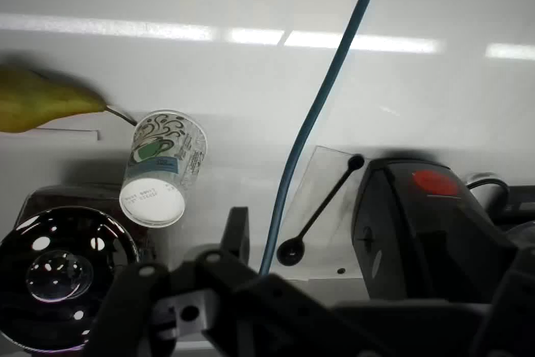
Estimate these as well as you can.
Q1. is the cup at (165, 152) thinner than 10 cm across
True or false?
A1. True

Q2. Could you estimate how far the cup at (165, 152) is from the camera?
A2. 36.8 cm

